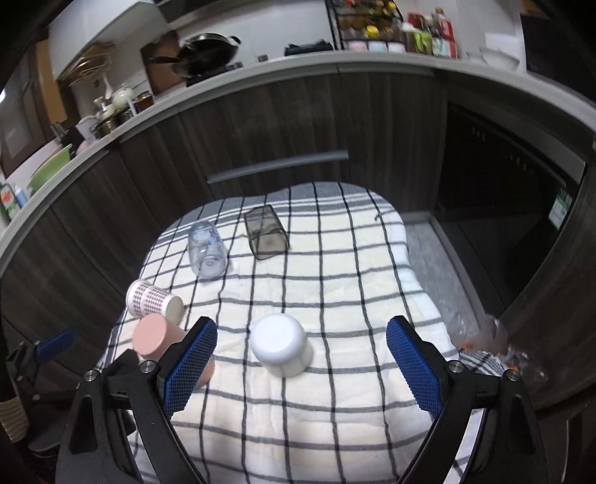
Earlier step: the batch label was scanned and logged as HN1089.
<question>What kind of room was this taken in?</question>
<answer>A kitchen</answer>
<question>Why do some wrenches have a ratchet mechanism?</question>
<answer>It lets you keep turning a fastener by swinging the handle back and forth without lifting the tool off.</answer>
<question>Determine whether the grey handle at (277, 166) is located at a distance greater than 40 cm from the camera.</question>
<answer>yes</answer>
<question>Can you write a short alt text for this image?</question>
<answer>A robot gripper with blue pads reaches over several cups on a checked cloth, with dark cabinets behind.</answer>
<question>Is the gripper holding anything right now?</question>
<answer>No, its blue-padded jaws are open with nothing gripped between them.</answer>
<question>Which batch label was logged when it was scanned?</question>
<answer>HN1089</answer>
